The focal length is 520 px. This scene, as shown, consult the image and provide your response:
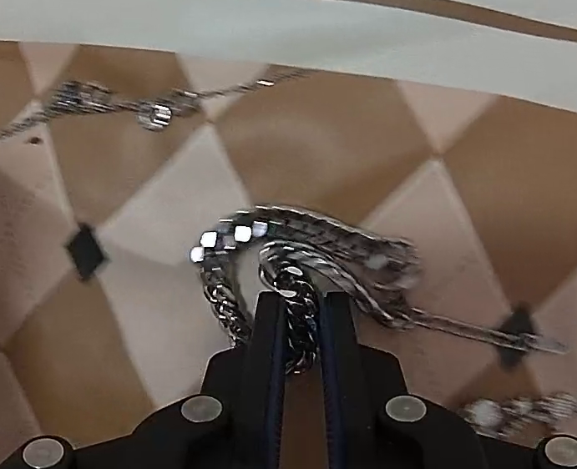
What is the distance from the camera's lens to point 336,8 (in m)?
0.128

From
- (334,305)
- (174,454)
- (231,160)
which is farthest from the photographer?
(231,160)

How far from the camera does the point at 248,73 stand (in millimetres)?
132

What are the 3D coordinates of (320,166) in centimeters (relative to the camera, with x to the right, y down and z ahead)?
(0.8, -1.7, 13.0)

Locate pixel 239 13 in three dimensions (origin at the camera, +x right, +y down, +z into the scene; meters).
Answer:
(-0.014, -0.061, 0.132)

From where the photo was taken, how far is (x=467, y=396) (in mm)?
126

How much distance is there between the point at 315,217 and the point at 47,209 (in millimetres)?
80

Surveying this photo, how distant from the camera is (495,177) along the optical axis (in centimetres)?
12.3

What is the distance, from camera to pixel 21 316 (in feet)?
0.478

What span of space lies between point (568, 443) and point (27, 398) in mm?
151

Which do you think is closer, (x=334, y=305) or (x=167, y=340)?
(x=334, y=305)

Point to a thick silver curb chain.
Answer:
(325,249)

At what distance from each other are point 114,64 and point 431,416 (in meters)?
0.124

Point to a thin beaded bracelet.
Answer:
(567, 413)

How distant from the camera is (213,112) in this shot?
0.134 m

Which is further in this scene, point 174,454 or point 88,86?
point 88,86

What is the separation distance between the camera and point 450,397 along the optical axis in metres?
0.126

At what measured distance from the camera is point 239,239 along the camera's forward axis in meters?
0.133

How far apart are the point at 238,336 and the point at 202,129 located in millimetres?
56
